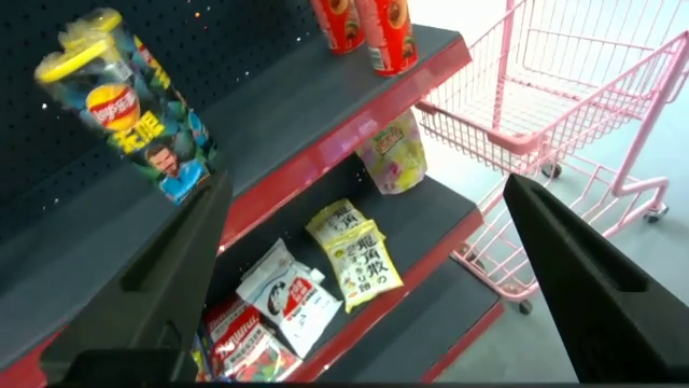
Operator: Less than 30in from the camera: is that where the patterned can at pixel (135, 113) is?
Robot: yes
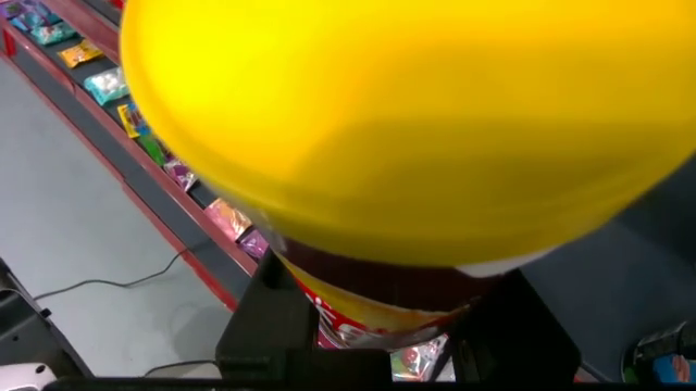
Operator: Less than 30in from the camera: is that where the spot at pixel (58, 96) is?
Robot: no
